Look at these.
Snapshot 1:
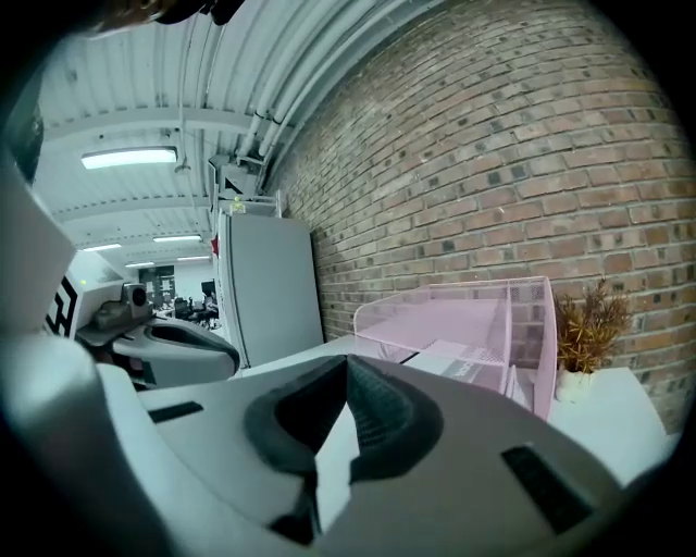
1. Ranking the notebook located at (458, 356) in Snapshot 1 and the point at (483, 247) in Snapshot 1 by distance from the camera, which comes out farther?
That's the point at (483, 247) in Snapshot 1.
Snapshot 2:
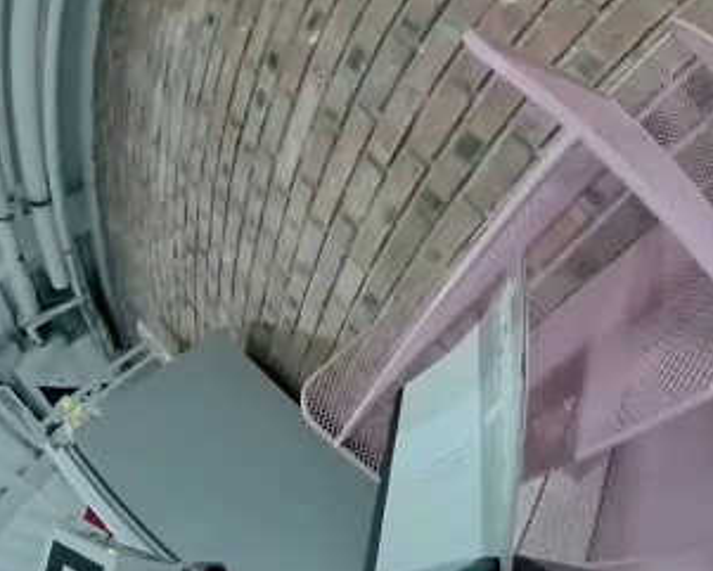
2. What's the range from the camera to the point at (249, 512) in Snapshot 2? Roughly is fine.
Maybe 0.76 m.
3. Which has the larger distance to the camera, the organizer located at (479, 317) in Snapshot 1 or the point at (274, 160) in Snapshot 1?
The farther one is the point at (274, 160) in Snapshot 1.
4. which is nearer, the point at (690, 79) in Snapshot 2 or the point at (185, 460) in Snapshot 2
Should be the point at (690, 79) in Snapshot 2.
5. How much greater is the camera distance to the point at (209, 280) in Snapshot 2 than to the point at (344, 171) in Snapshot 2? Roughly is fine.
It's 0.49 m farther away.
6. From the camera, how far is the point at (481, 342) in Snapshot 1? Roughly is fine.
Its depth is about 0.16 m.
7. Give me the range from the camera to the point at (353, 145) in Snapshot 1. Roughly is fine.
0.76 m from the camera.
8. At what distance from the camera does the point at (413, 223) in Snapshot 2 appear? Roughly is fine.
About 0.61 m.
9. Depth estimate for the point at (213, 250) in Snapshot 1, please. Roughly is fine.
The depth is 0.85 m.
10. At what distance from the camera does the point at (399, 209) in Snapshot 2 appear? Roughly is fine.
Roughly 0.62 m from the viewpoint.
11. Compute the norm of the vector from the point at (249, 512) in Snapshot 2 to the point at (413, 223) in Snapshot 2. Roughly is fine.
Roughly 0.72 m.
